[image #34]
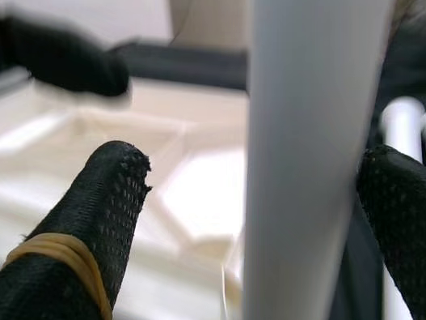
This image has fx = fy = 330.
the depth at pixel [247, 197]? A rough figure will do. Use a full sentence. From the lens, pixel [247, 197] is about 0.10 metres away.
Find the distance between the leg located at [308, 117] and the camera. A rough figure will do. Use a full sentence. Looking through the camera, the leg located at [308, 117] is about 0.08 metres away.
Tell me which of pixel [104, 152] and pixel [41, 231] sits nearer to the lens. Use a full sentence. When pixel [104, 152] and pixel [41, 231] are compared by distance to the camera, the closer is pixel [41, 231].
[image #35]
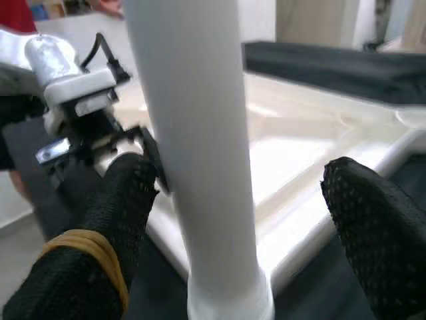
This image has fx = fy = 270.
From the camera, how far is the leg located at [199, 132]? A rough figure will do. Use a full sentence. The leg located at [199, 132] sits 0.09 metres from the camera.
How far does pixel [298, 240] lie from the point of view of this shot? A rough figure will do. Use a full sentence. The range from the camera to pixel [298, 240] is 0.23 metres.
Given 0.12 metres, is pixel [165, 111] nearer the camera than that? Yes
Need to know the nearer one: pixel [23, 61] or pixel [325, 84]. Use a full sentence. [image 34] In the comparison between pixel [23, 61] and pixel [325, 84], the closer to the camera is pixel [325, 84].
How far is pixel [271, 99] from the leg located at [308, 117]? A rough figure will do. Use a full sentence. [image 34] Pixel [271, 99] and the leg located at [308, 117] are 0.01 metres apart.
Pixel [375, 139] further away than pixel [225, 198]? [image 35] Yes
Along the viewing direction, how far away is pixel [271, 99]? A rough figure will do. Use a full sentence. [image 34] From the lens, pixel [271, 99] is about 0.08 metres away.
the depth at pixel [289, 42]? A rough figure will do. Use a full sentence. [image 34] Seen from the camera, pixel [289, 42] lies at a depth of 0.07 metres.
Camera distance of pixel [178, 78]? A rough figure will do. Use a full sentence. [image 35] The distance between the camera and pixel [178, 78] comes out to 0.08 metres.
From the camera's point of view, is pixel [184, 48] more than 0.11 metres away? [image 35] No
